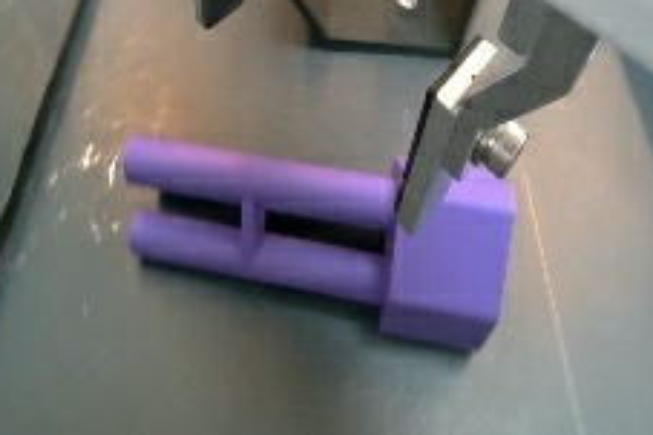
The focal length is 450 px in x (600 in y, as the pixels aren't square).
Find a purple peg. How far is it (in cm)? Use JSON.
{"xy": [441, 283], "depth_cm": 16.5}
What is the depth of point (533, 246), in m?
0.209
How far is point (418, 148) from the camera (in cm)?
11.6
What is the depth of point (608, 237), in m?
0.211
